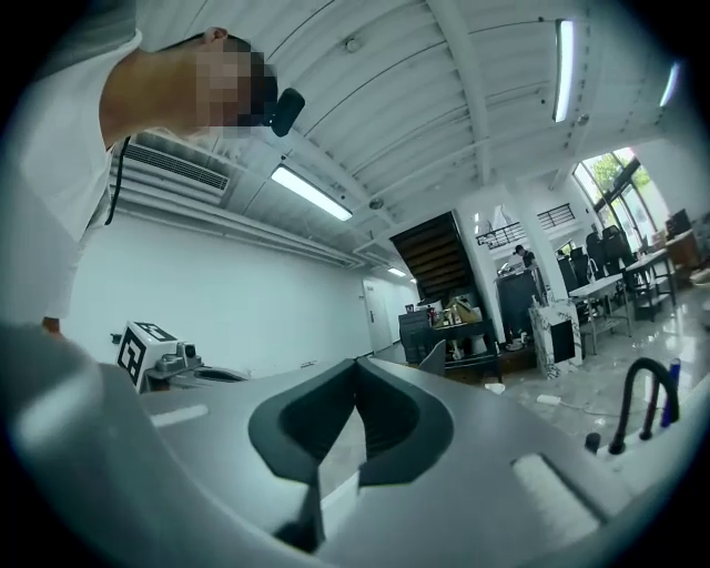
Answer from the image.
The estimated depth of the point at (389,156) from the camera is 1.79 m.
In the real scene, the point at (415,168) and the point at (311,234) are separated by 1.99 m, point to point.
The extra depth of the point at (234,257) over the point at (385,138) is 0.61 m.
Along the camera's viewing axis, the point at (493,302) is 2.10 m out.
